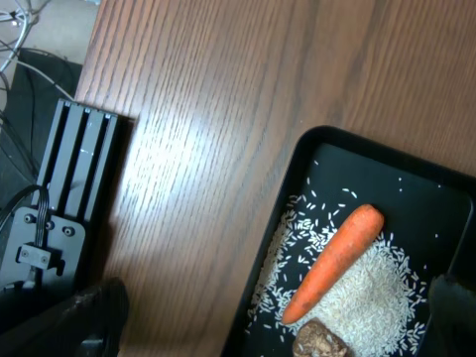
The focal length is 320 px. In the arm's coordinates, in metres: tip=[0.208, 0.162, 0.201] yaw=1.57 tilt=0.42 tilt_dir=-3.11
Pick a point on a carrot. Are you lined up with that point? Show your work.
Carrot: at (352, 239)
Going straight down, the gripper lands at: (280, 208)
Offset right in the picture: about 0.062 m
Offset up in the picture: about -0.024 m
Picture right, in the arm's axes = (cos(yaw), sin(yaw)) = (cos(1.57), sin(1.57)) = (0.001, 1.000)
Picture up, in the arm's axes = (-sin(yaw), cos(yaw)) = (-1.000, 0.001)
Move = offset right * picture right + offset up * picture up = 0.062 * (0.001, 1.000) + (-0.024) * (-1.000, 0.001) = (0.024, 0.062) m
New position = tip + move = (0.208, 0.162) + (0.024, 0.062) = (0.232, 0.224) m
Distance to move = sqrt(0.024^2 + 0.062^2) = 0.066 m
Lined up (within 0.02 m)? 0.066 >= 0.02, so no
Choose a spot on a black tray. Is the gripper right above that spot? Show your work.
Black tray: at (458, 206)
Going straight down, the gripper lands at: (280, 208)
Offset right in the picture: about 0.165 m
Offset up in the picture: about 0.002 m
Picture right, in the arm's axes = (cos(yaw), sin(yaw)) = (cos(1.57), sin(1.57)) = (0.001, 1.000)
Picture up, in the arm's axes = (-sin(yaw), cos(yaw)) = (-1.000, 0.001)
Move = offset right * picture right + offset up * picture up = 0.165 * (0.001, 1.000) + 0.002 * (-1.000, 0.001) = (-0.002, 0.165) m
New position = tip + move = (0.208, 0.162) + (-0.002, 0.165) = (0.206, 0.327) m
Distance to move = sqrt((-0.002)^2 + 0.165^2) = 0.165 m
Lined up (within 0.02 m)? 0.165 >= 0.02, so no
